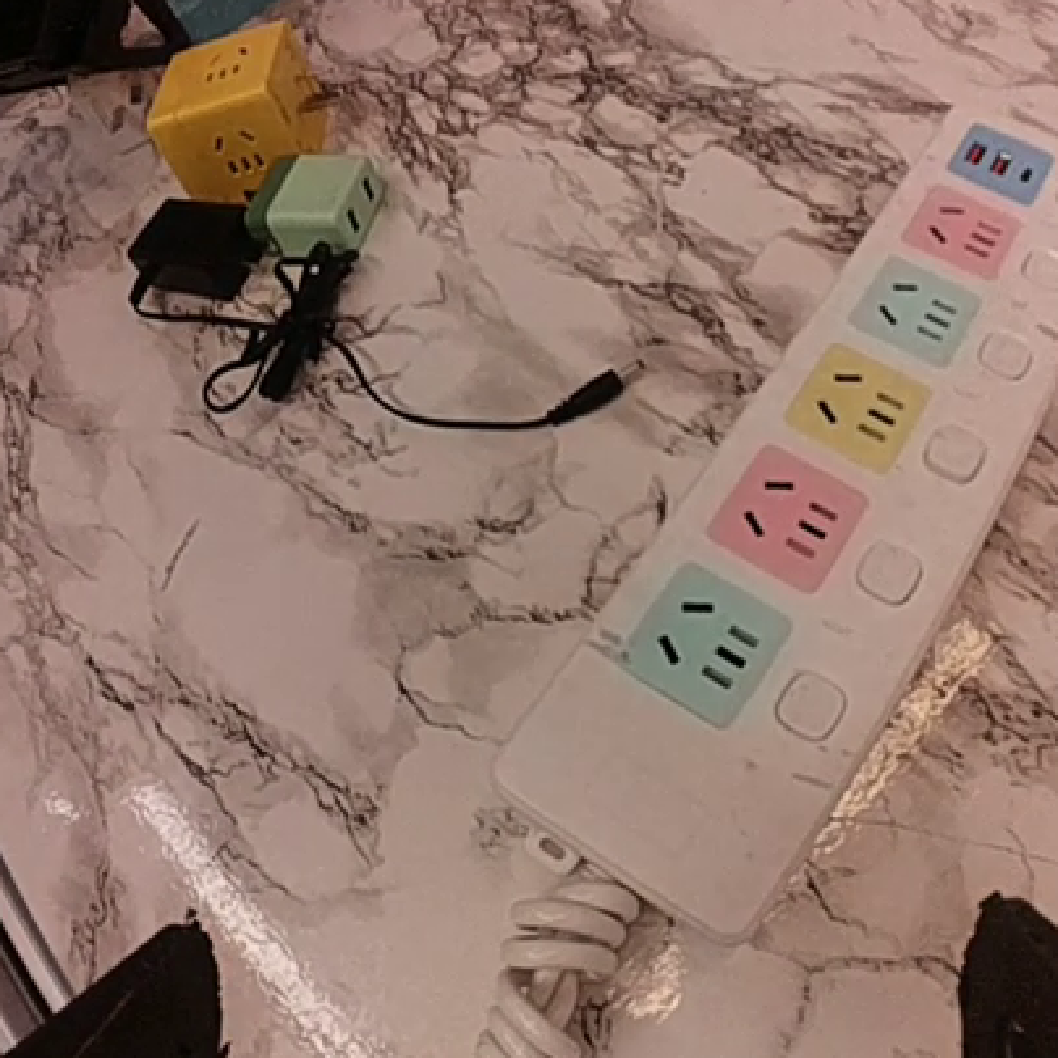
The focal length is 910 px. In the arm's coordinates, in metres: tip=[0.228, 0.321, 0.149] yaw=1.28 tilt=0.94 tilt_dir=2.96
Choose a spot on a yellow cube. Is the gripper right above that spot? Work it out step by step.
Yellow cube: at (237, 106)
Where the gripper would land: (659, 968)
Error right in the picture ≈ -0.150 m
Error up in the picture ≈ 0.306 m
Picture right, in the arm's axes = (cos(yaw), sin(yaw)) = (cos(1.28), sin(1.28)) = (0.287, 0.958)
Picture up, in the arm's axes = (-sin(yaw), cos(yaw)) = (-0.958, 0.287)
Move = error right · picture right + error up · picture up = -0.150 · (0.287, 0.958) + 0.306 · (-0.958, 0.287) = (-0.336, -0.056) m
Target = tip + move = (0.228, 0.321) + (-0.336, -0.056) = (-0.108, 0.265) m
Length of the move = √((-0.336)² + (-0.056)²) = 0.341 m
Lined up (within 0.02 m)? 0.341 ≥ 0.02, so no
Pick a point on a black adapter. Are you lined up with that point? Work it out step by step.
Black adapter: at (195, 250)
Where the gripper would land: (659, 968)
Error right in the picture ≈ -0.170 m
Error up in the picture ≈ 0.255 m
Picture right, in the arm's axes = (cos(yaw), sin(yaw)) = (cos(1.28), sin(1.28)) = (0.287, 0.958)
Picture up, in the arm's axes = (-sin(yaw), cos(yaw)) = (-0.958, 0.287)
Move = error right · picture right + error up · picture up = -0.170 · (0.287, 0.958) + 0.255 · (-0.958, 0.287) = (-0.293, -0.090) m
Target = tip + move = (0.228, 0.321) + (-0.293, -0.090) = (-0.065, 0.231) m
Length of the move = √((-0.293)² + (-0.090)²) = 0.307 m
Lined up (within 0.02 m)? 0.307 ≥ 0.02, so no
